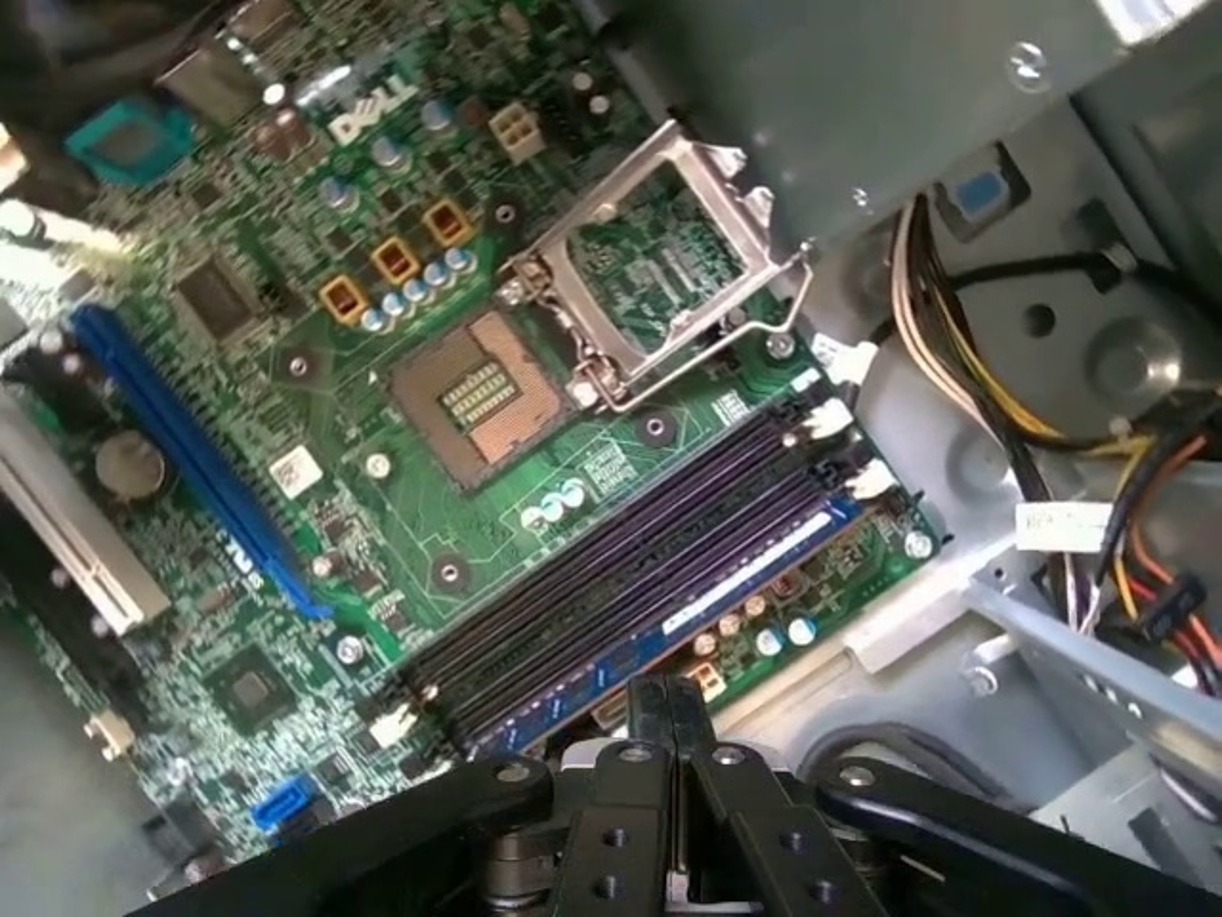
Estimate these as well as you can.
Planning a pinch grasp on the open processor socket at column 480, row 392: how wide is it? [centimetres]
~3.8 centimetres.

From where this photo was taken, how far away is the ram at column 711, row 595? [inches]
~8.0 inches.

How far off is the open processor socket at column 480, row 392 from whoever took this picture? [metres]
~0.221 metres.

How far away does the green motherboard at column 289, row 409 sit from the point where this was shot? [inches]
~8.7 inches.

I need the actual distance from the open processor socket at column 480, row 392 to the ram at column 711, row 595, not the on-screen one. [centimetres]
~8.8 centimetres.

